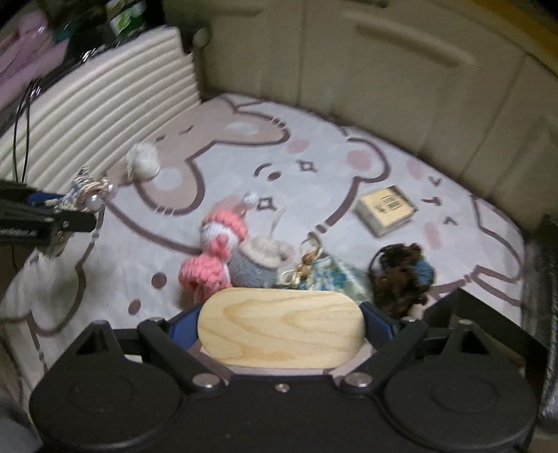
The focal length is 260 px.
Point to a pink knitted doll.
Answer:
[218, 244]

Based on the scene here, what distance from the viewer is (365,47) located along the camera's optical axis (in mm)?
367

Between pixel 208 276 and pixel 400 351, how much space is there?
8.20 inches

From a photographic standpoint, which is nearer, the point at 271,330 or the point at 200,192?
the point at 271,330

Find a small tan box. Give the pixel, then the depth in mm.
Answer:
(385, 209), 324 mm

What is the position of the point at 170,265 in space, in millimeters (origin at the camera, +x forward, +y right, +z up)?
(284, -140, -42)

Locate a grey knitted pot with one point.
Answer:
(258, 261)

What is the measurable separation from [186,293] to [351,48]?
49.5cm

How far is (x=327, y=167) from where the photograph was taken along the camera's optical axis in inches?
14.82

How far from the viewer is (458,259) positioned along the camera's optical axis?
308 millimetres

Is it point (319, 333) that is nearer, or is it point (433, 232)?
point (319, 333)

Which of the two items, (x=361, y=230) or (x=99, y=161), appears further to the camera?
(x=99, y=161)

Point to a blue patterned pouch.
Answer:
(328, 279)

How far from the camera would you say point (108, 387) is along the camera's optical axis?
0.130 feet

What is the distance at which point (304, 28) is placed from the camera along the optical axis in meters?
0.342

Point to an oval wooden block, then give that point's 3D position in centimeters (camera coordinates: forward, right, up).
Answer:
[281, 328], at (10.2, -0.2, -4.1)

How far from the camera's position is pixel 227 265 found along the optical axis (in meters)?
0.263

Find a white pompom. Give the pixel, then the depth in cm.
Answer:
(143, 162), 37.0 cm

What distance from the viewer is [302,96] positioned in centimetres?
48.4

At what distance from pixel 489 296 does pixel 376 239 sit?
0.689ft

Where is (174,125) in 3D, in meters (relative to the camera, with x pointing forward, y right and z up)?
(0.419, -0.209, 0.201)

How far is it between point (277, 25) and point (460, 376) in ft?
1.572

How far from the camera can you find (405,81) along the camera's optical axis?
38.0cm
